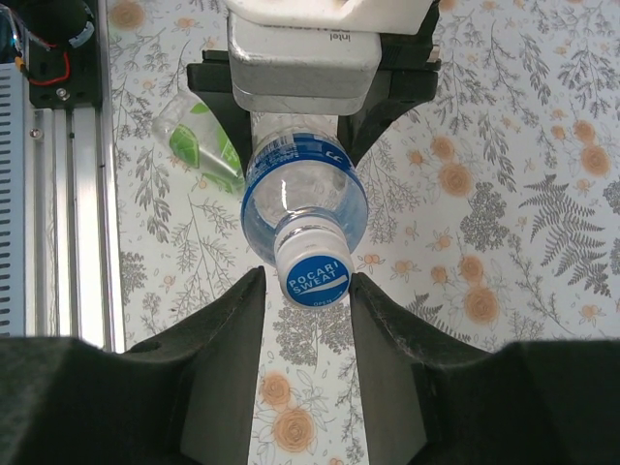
Judging by eye, the small round white screw cap located at column 315, row 276 is 14.6 centimetres from the camera.
The distance between the camera and pixel column 304, row 33 comes out to 10.0 centimetres.
Along the camera's viewing axis, pixel column 389, row 315 is 9.8 centimetres out.
The z-distance from the camera to pixel column 292, row 173 is 17.6 centimetres.
The distance between the camera and pixel column 195, row 345 comes out to 7.6 centimetres.
